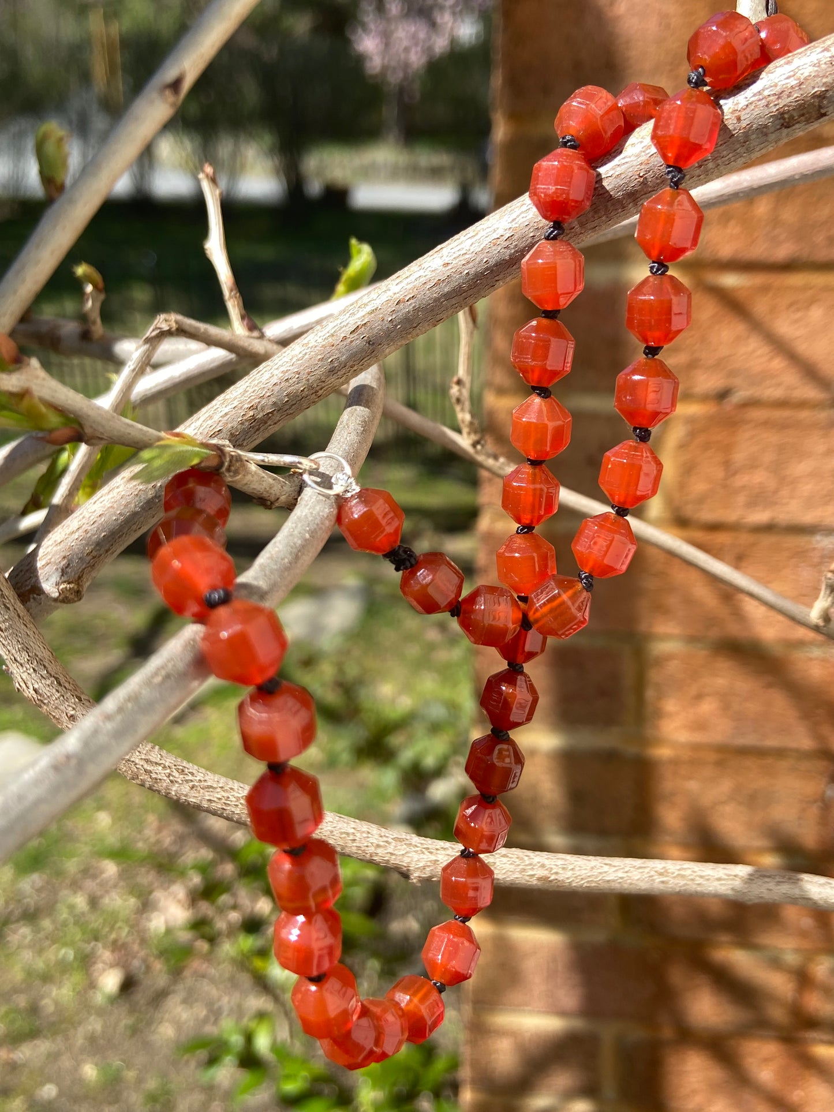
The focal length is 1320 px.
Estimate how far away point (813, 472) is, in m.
0.297
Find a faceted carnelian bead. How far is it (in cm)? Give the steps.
Location: (191, 574)
Edge pixels: (165, 599), (221, 548)
Size in pixels = sqrt((221 - 165)^2 + (599 - 548)^2) = 76 px
Actual size ≈ 1.0 cm
Distance = focal length * actual size / size in pixels = 1320 * 1.0 / 76 = 17.4 cm
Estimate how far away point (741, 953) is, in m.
0.343
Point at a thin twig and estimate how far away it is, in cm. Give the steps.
Location: (223, 256)
Edge pixels: (202, 167), (242, 334)
Size in pixels = sqrt((242 - 202)^2 + (334 - 167)^2) = 172 px
Actual size ≈ 3.3 cm
Distance = focal length * actual size / size in pixels = 1320 * 3.3 / 172 = 25.3 cm
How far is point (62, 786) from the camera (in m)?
0.143
